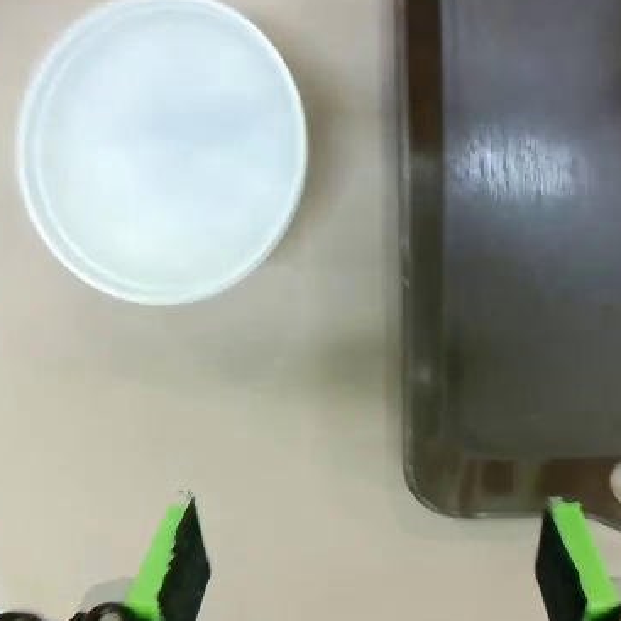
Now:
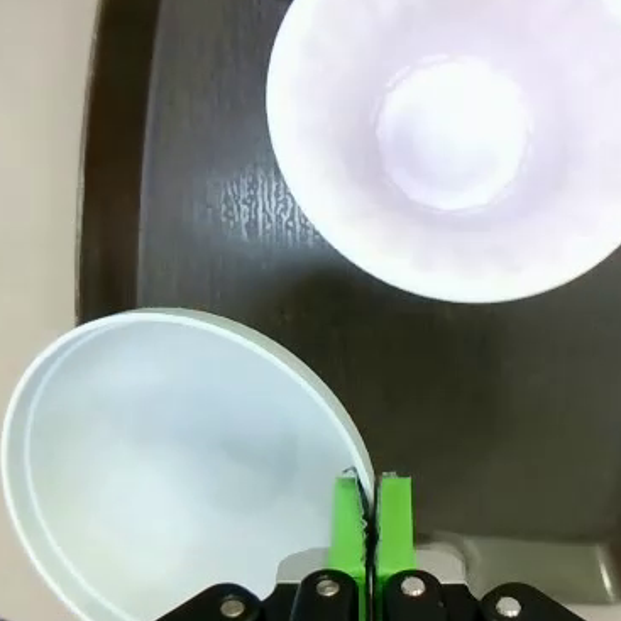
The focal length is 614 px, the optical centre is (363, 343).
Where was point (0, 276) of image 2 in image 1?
[249, 249]
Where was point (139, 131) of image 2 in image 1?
[437, 71]
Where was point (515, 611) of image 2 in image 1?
on the gripper
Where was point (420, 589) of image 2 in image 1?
on the gripper
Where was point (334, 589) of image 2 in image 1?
on the gripper
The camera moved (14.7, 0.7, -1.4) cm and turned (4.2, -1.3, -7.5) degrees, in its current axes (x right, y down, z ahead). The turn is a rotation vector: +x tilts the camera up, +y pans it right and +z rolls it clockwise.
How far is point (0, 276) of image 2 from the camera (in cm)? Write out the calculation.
In image 1: (249, 249)
Lens distortion: too large to triangulate
Depth by eye ≈ 27.7 cm
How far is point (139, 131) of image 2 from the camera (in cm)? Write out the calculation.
In image 1: (437, 71)
Lens distortion: too large to triangulate
Depth by eye ≈ 25.0 cm
